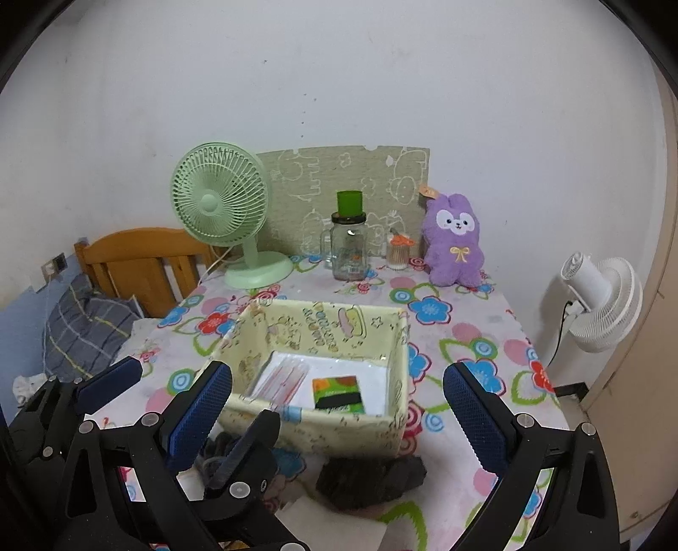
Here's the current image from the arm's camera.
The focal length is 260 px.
Which is closer to the camera if you compare pixel 243,294 and pixel 390,471? -> pixel 390,471
In terms of distance from the camera, by what margin does pixel 530,250 exceed pixel 389,513? -> 41.2 centimetres
Which one's nearer, pixel 498,163 or pixel 345,396? -> pixel 345,396
Find the depth of pixel 388,79. -> 44.1 centimetres
How far does pixel 390,471 sit from pixel 389,513? -> 5.3 centimetres
How far would I have to move to get from pixel 498,163 to pixel 345,396 in a straight line? -> 62.0 centimetres
